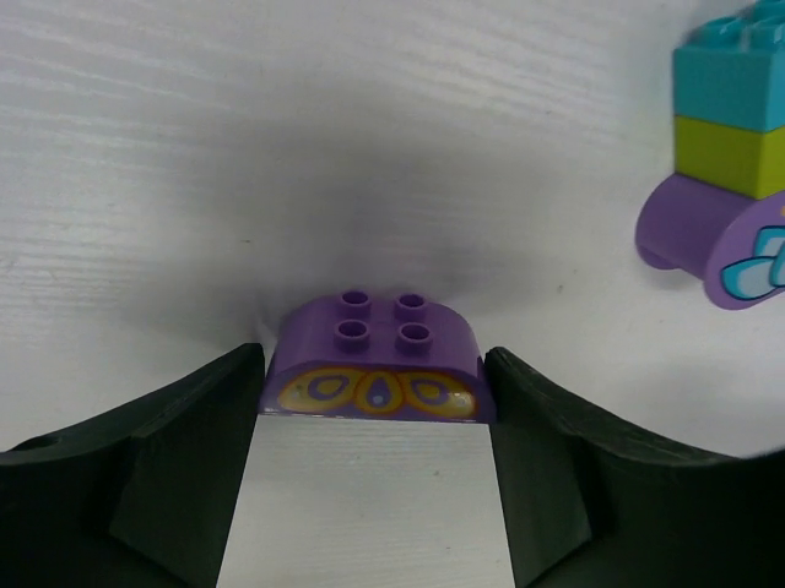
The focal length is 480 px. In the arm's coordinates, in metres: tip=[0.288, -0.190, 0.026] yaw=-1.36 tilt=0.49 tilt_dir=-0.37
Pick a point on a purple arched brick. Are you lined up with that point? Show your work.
Purple arched brick: at (377, 349)
Spot straight below the gripper: (369, 356)
Offset right in the image: about -0.003 m
Offset up in the image: about 0.017 m
Image right, in the arm's axes = (cos(yaw), sin(yaw)) = (cos(-1.36), sin(-1.36)) = (0.209, -0.978)
Image up, in the arm's axes = (-sin(yaw), cos(yaw)) = (0.978, 0.209)
Move = offset right * image right + offset up * image up = -0.003 * (0.209, -0.978) + 0.017 * (0.978, 0.209) = (0.016, 0.006) m
Target = tip + move = (0.288, -0.190) + (0.016, 0.006) = (0.304, -0.184) m
Length of the move = sqrt(0.016^2 + 0.006^2) = 0.017 m
Lined up (within 0.02 m)? 0.017 < 0.02, so yes
